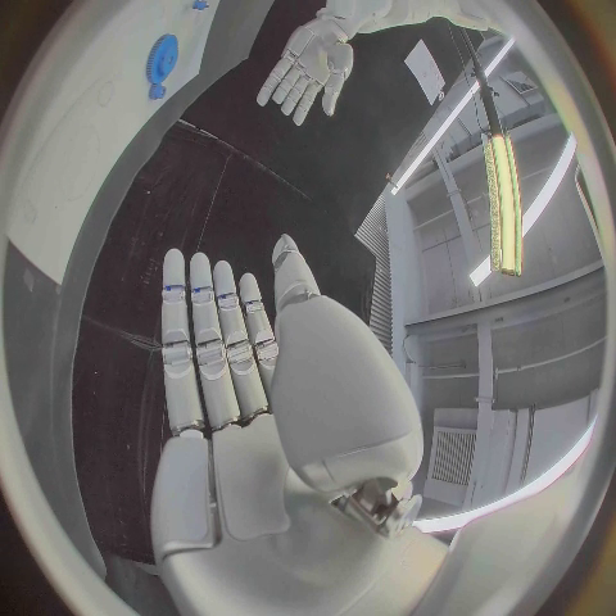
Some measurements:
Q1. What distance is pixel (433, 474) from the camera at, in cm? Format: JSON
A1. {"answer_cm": 115.2}

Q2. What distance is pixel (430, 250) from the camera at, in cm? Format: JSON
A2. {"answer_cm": 226.5}

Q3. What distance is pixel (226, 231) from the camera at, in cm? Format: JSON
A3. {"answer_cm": 65.7}

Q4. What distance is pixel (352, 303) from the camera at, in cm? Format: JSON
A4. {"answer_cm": 103.0}

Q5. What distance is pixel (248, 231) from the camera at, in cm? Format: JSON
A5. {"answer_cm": 71.1}

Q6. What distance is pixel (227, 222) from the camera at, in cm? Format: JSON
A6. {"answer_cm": 66.2}

